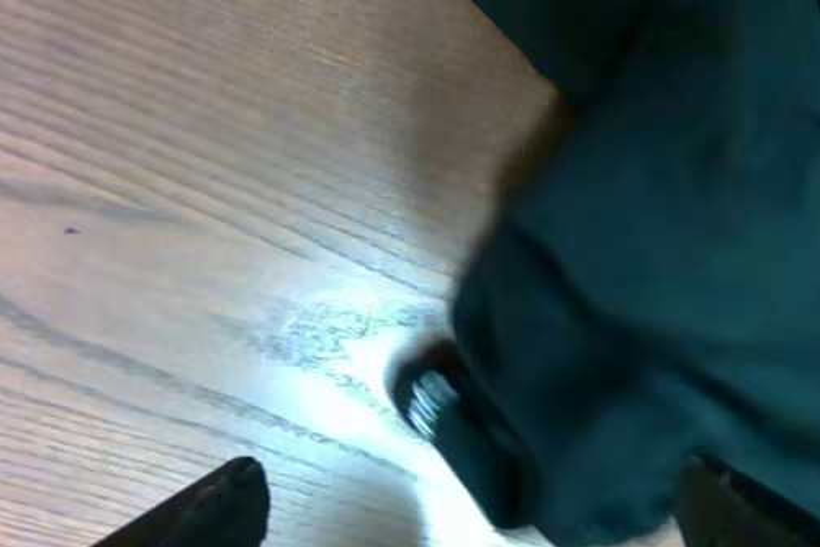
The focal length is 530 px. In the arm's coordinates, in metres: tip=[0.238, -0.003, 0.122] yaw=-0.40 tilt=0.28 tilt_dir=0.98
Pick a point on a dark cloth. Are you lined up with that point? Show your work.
Dark cloth: at (725, 297)
Spot straight below the gripper: (454, 316)
Gap right in the image: about 0.107 m
Gap up in the image: about 0.012 m
Image right, in the arm's axes = (cos(yaw), sin(yaw)) = (cos(-0.40), sin(-0.40)) = (0.921, -0.389)
Image up, in the arm's axes = (-sin(yaw), cos(yaw)) = (0.389, 0.921)
Move = gap right * image right + gap up * image up = 0.107 * (0.921, -0.389) + 0.012 * (0.389, 0.921) = (0.103, -0.031) m
New position = tip + move = (0.238, -0.003) + (0.103, -0.031) = (0.341, -0.034) m
Length of the move = sqrt(0.103^2 + (-0.031)^2) = 0.108 m
Lined up (within 0.02 m)? 0.108 >= 0.02, so no
